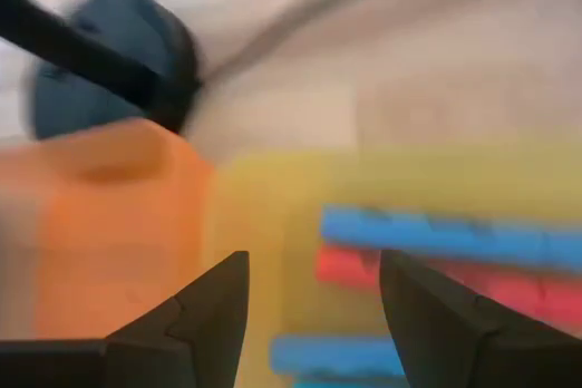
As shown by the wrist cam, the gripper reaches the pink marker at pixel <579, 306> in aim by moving down.
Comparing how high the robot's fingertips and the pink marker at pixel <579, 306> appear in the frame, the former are higher.
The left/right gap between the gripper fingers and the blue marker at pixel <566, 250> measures 0.104 m right.
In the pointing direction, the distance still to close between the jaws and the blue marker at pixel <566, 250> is 0.033 m.
